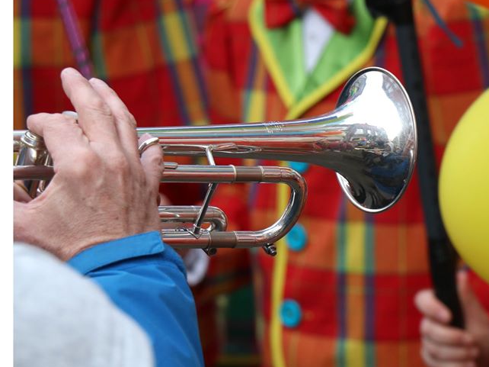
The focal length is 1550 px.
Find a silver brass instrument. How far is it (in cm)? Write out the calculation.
Location: (314, 140)
Edges: (31, 195), (415, 140)
Apparent span = √((415 − 31)² + (195 − 140)²) = 388 px
Actual span ≈ 37.2 cm
Depth = focal length × actual span / apparent span = 1550 × 37.2 / 388 = 148.6 cm
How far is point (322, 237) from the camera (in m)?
1.912
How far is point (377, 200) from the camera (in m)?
1.517
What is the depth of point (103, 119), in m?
1.336
